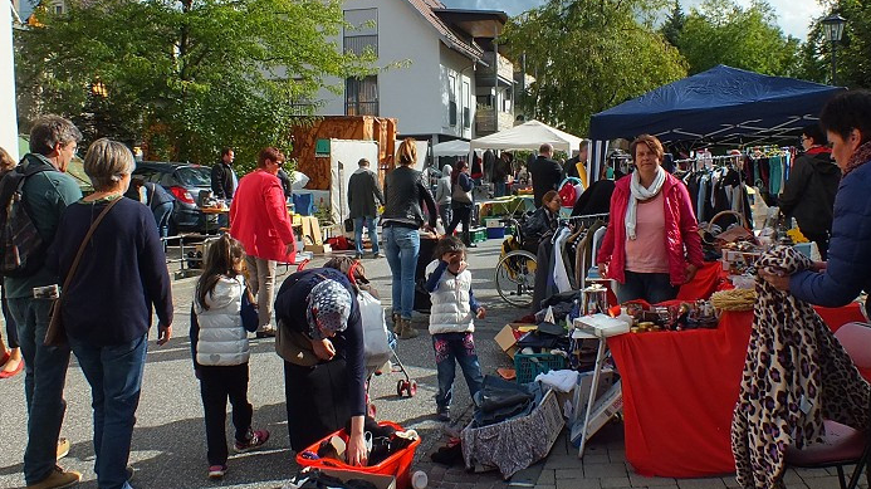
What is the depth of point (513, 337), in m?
7.195
